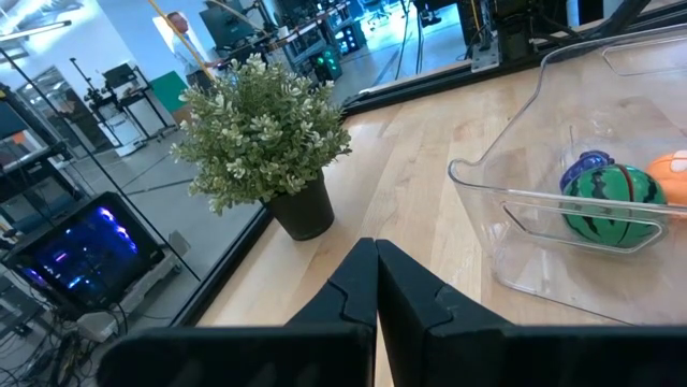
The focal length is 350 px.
Query: Tell me the distance from the viewpoint to the spot at (149, 66).
Result: The camera is 5.0m from the spot at (149, 66).
Query: Estimate the camera's range to the spot at (291, 115).
Result: The camera is 0.3m from the spot at (291, 115).
Query: Figure out whether the spot at (79, 337) or the spot at (83, 104) is nearer the camera.
Result: That would be the spot at (79, 337).
Query: Depth of the spot at (98, 70) from the viewer?
Result: Roughly 4.7m.
Query: How far does the spot at (40, 320) lie from the point of view of this shot?
Result: I'd estimate 2.2m.
Query: how far between the spot at (291, 115) and the spot at (79, 337)
Result: The distance is about 2.4m.
